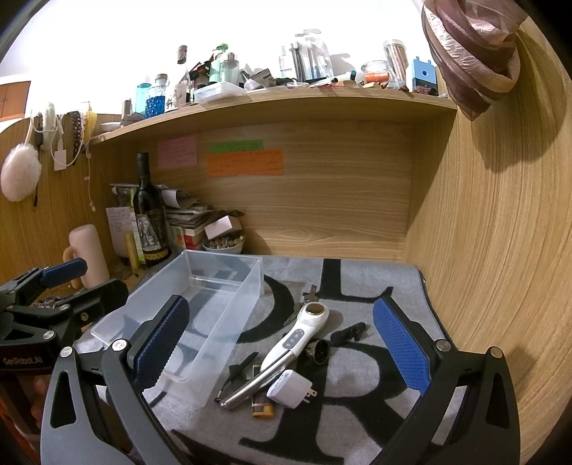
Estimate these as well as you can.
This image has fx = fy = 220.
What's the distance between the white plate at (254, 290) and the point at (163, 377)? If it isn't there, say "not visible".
not visible
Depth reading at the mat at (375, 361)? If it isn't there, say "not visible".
Roughly 23.8cm from the viewpoint.
